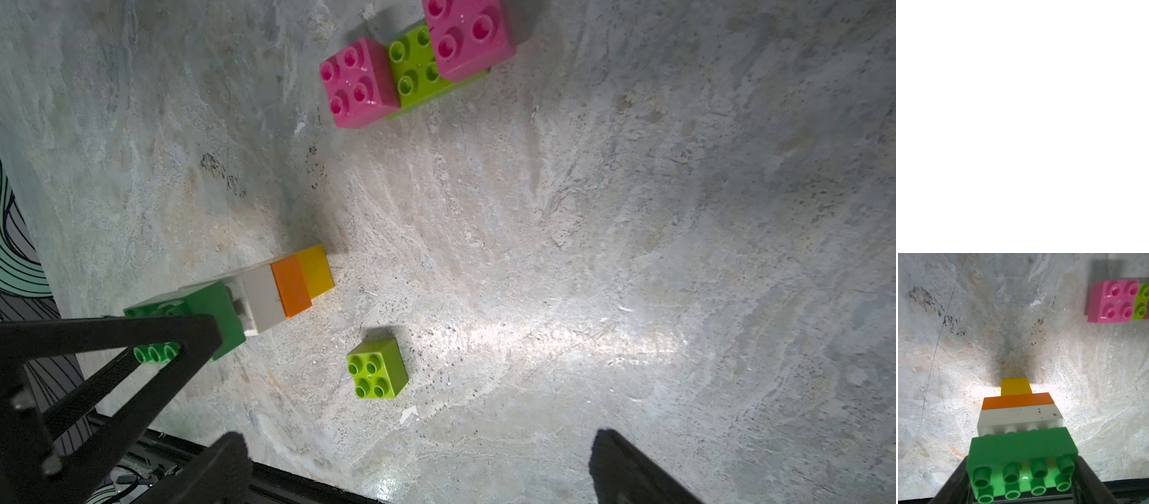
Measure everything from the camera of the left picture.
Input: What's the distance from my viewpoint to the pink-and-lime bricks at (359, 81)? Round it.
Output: About 17 cm.
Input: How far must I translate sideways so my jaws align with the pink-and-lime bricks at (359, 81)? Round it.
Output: Left: 3 cm.
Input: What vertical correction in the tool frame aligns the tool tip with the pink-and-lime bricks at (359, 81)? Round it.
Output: Up: 8 cm.
